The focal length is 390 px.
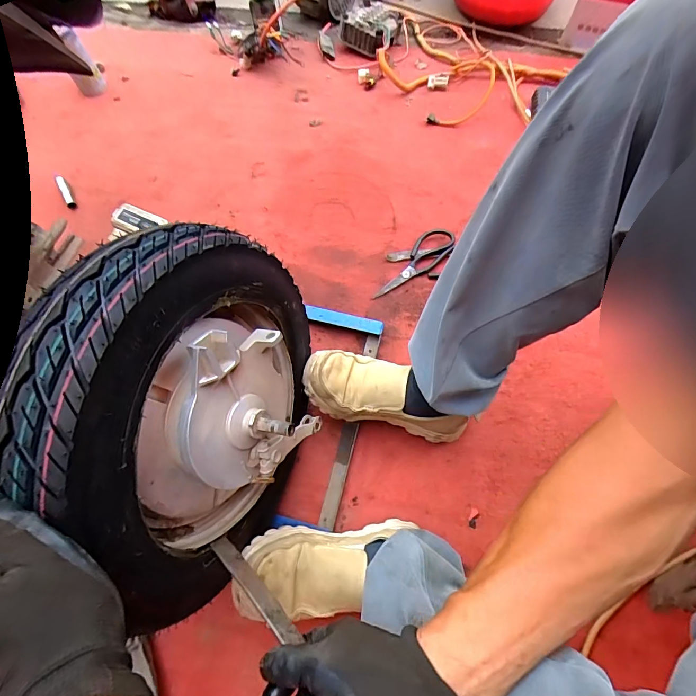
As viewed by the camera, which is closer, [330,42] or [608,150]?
[608,150]

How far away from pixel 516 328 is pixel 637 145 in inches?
7.27

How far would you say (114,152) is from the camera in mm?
907

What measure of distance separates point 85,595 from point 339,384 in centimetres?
37.8

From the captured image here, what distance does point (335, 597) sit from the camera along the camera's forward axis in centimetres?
44.9

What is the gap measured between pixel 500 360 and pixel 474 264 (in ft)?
0.462

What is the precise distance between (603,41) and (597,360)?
0.540 meters

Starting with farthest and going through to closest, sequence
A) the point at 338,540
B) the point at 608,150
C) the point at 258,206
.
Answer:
the point at 258,206, the point at 338,540, the point at 608,150

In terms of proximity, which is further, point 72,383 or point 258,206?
point 258,206

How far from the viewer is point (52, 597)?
20.3 cm

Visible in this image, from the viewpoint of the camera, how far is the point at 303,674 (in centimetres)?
28.3

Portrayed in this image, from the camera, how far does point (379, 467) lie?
0.615m

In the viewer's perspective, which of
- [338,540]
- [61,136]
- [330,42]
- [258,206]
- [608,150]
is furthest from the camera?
[330,42]

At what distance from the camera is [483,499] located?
0.589 meters

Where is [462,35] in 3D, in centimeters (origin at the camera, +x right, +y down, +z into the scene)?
(29.9, -81.6, 100.7)

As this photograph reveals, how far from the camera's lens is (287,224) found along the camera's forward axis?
2.601ft

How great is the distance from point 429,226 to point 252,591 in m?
0.683

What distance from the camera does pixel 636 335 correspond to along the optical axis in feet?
2.139

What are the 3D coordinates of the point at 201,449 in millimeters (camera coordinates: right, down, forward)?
(-126, 87, 331)

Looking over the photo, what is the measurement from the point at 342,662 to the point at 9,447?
0.258m

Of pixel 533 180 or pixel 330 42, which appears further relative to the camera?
pixel 330 42

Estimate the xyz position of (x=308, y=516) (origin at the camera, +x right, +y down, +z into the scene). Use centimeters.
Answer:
(-6.0, 25.5, 58.4)

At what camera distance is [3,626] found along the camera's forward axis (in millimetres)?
191
